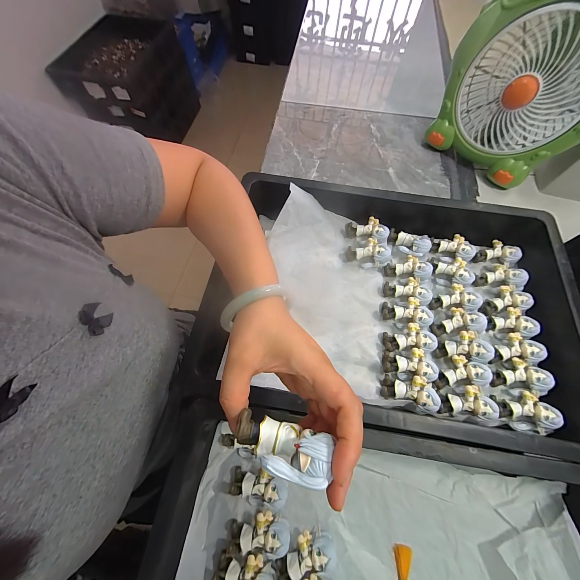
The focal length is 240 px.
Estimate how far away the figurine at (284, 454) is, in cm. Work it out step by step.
Endpoints: (234, 435), (331, 465)
Real size ≈ 5.9 cm
Apparent size = √((331 - 234)² + (465 - 435)²) = 102 px
Distance = focal length · real size / apparent size = 240 · 5.9 / 102 = 13.9 cm
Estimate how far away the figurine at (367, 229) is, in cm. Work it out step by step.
Endpoints: (345, 225), (390, 232)
Real size ≈ 7.2 cm
Apparent size = √((390 - 345)² + (232 - 225)²) = 46 px
Distance = focal length · real size / apparent size = 240 · 7.2 / 46 = 37.6 cm
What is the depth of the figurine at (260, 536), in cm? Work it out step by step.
Endpoints: (230, 533), (290, 533)
Real size ≈ 6.4 cm
Apparent size = 290 - 230 = 60 px
Distance = focal length · real size / apparent size = 240 · 6.4 / 60 = 25.6 cm
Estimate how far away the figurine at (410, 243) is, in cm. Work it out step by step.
Endpoints: (388, 238), (432, 246)
Real size ≈ 6.8 cm
Apparent size = √((432 - 388)² + (246 - 238)²) = 45 px
Distance = focal length · real size / apparent size = 240 · 6.8 / 45 = 36.3 cm
